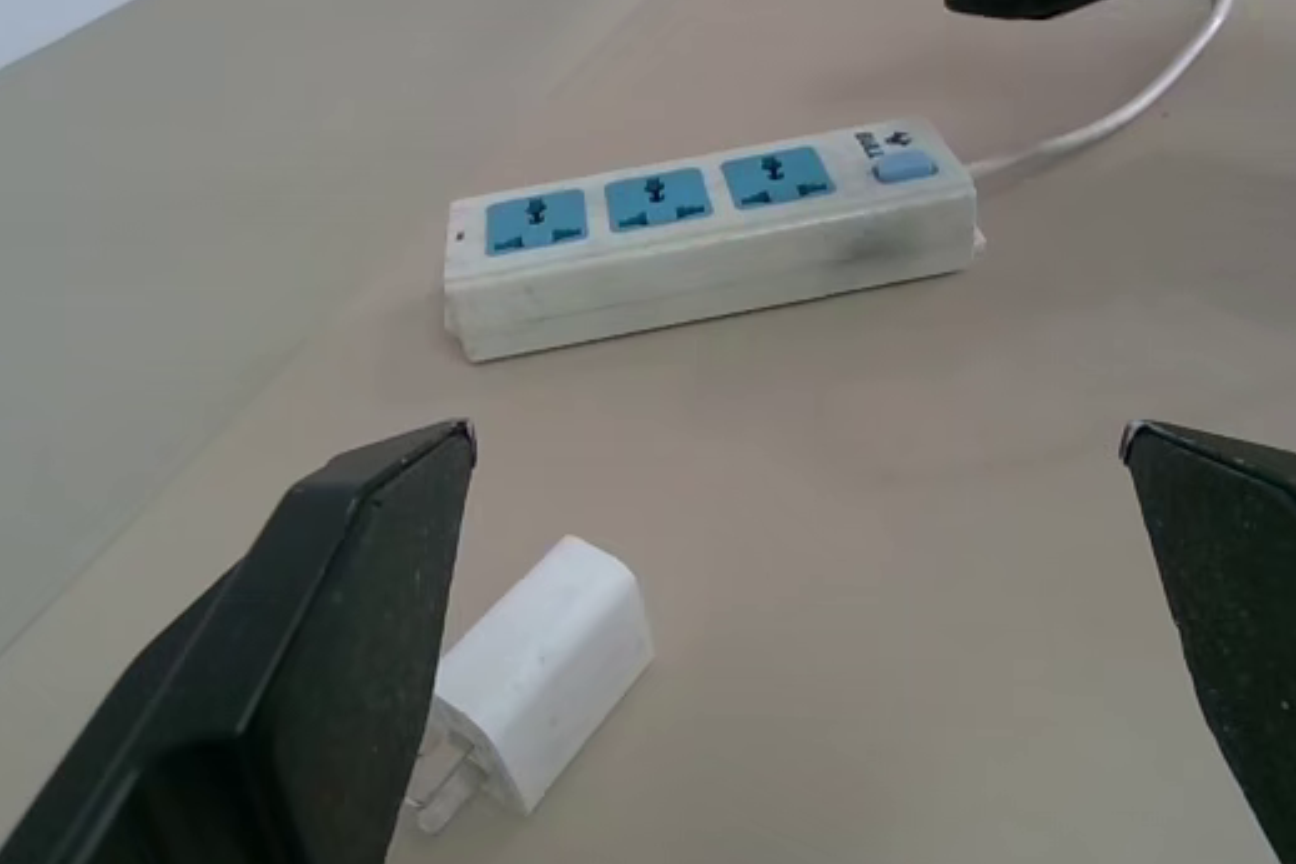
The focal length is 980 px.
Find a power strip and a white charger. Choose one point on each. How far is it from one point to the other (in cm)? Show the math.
Power strip: at (800, 218), depth ≈ 31.7 cm
White charger: at (523, 690), depth ≈ 19.5 cm
Difference in the image plane ≈ 13.5 cm
Depth difference = 31.7 − 19.5 = 12.2 cm
Total distance = √(difference in the image plane² + depth difference²) = √(13.5² + 12.2²) = 18.2 cm
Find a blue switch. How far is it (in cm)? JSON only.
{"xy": [907, 166], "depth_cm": 32.3}
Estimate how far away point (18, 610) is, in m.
0.26
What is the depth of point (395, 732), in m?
0.08
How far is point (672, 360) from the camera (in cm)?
31.8
